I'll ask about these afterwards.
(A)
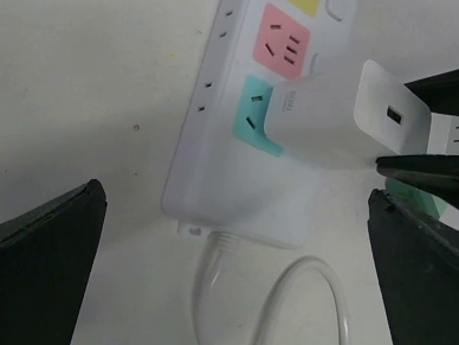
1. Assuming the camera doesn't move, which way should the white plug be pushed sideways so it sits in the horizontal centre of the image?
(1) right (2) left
(2)
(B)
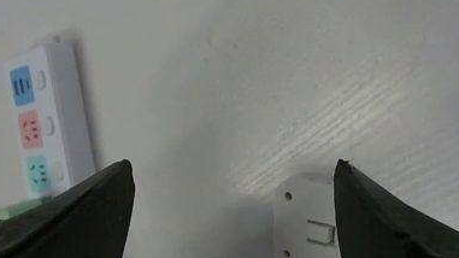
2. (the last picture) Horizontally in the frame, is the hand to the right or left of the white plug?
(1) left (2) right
(1)
